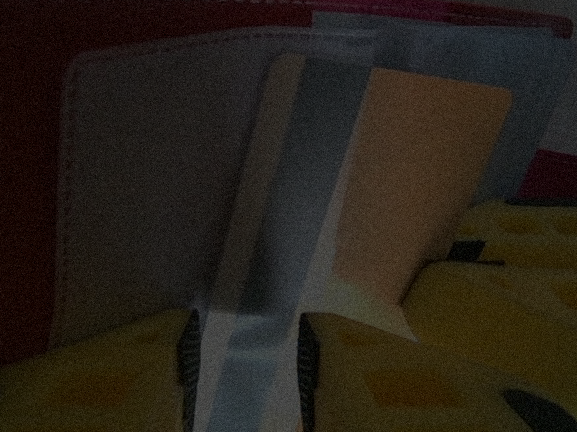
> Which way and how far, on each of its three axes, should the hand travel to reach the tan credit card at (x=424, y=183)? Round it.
Right by 3 cm; up by 2 cm; forward by 2 cm
